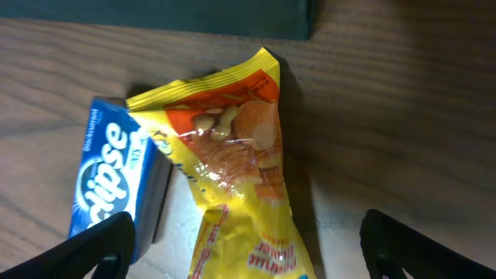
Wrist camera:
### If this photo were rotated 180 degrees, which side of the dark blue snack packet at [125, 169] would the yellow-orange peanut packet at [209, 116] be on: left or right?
left

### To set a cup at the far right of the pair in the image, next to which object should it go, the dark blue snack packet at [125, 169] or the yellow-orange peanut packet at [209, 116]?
the yellow-orange peanut packet

